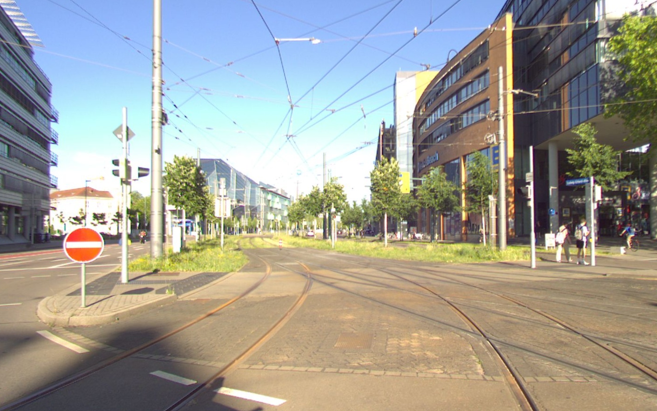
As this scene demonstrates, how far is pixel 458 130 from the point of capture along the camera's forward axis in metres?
58.0

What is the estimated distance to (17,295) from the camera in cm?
1054

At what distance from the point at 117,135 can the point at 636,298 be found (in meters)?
12.5

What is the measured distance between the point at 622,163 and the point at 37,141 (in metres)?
66.6

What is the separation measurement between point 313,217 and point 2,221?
112 ft

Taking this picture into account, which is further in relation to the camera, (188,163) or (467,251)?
(188,163)

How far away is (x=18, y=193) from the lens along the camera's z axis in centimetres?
5483

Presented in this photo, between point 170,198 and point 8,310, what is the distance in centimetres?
2127

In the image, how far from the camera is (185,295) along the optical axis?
1037 cm

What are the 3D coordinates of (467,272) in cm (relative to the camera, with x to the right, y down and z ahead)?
(418, 196, 1386)

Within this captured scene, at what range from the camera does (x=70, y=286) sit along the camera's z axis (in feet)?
38.8

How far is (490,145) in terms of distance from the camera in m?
49.7

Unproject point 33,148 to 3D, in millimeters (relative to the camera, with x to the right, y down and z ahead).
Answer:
(-37850, -7075, 61477)

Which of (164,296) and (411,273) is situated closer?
(164,296)

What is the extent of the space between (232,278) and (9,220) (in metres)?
51.2

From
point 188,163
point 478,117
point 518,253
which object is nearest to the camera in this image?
point 518,253

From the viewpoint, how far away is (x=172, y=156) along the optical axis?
29.5m

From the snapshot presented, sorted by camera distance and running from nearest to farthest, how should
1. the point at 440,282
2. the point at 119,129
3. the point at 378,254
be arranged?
the point at 440,282, the point at 119,129, the point at 378,254

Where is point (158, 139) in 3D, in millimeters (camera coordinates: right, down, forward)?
(-7053, -2636, 19707)

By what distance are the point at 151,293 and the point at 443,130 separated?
5688 cm

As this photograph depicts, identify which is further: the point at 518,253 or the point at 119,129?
the point at 518,253

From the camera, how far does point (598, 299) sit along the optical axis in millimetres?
8538

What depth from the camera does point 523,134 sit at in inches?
1961
